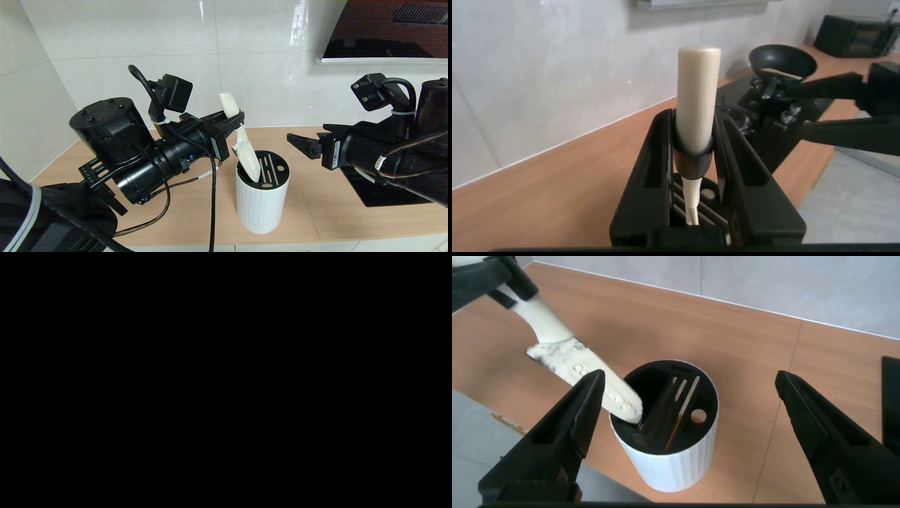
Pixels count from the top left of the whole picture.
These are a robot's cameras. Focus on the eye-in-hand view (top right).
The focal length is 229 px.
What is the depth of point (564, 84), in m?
0.64
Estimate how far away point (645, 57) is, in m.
0.81
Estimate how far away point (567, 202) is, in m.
0.52
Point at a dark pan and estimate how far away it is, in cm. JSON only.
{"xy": [782, 61], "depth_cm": 106.0}
